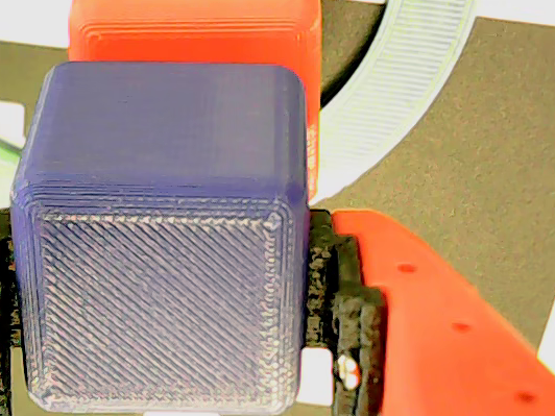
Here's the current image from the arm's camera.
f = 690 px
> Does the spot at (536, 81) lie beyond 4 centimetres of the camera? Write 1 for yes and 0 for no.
1
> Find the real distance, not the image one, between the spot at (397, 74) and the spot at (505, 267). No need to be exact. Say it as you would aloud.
three centimetres
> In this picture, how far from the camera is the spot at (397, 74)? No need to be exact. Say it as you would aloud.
nine centimetres
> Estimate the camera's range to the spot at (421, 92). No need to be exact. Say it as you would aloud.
nine centimetres
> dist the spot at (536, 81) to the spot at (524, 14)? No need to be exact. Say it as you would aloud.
one centimetre
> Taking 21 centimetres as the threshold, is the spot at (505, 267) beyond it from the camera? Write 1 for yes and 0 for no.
0
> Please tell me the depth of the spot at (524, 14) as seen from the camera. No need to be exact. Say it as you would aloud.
nine centimetres
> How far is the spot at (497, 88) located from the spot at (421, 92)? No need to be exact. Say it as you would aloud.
one centimetre
